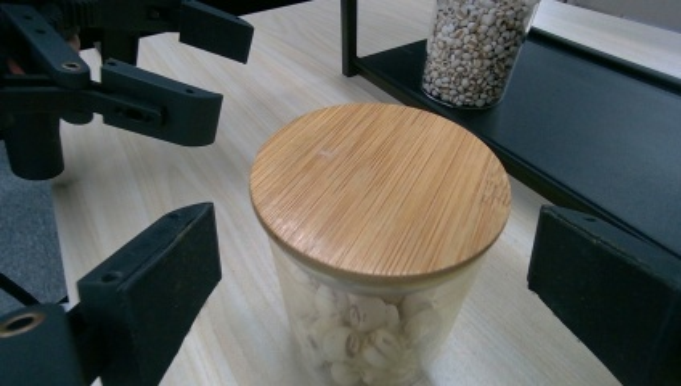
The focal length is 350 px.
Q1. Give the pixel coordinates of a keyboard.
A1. Can't see any keyboard.

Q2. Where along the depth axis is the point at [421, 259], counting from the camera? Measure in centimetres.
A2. 8.3 centimeters.

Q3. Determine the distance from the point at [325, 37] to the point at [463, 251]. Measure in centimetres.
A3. 39.2 centimeters.

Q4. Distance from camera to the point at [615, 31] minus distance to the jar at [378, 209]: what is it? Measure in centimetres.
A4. 34.3 centimeters.

